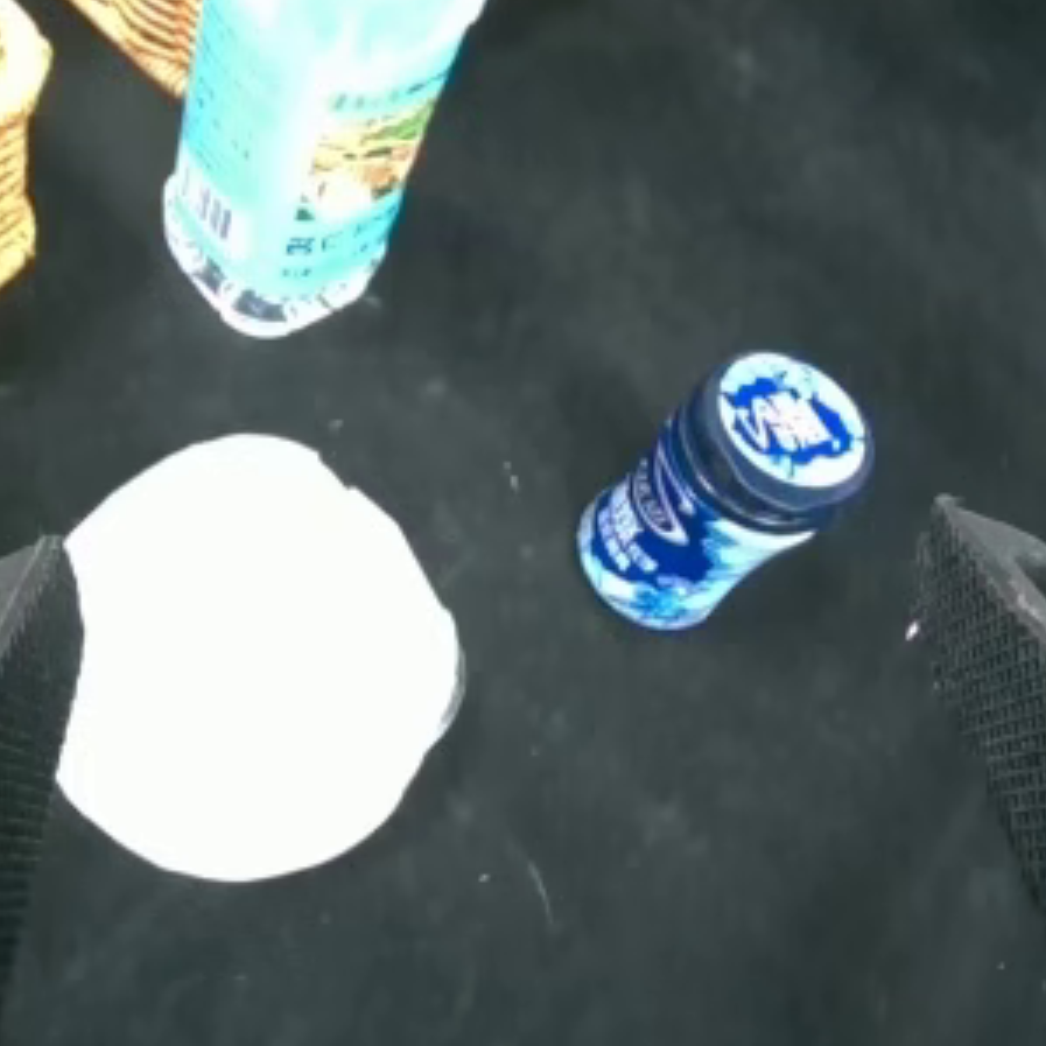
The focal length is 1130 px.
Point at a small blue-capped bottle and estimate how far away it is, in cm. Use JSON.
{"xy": [750, 474], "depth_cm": 27.5}
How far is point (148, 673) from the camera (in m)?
0.263
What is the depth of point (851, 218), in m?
0.448
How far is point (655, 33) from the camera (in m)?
0.461
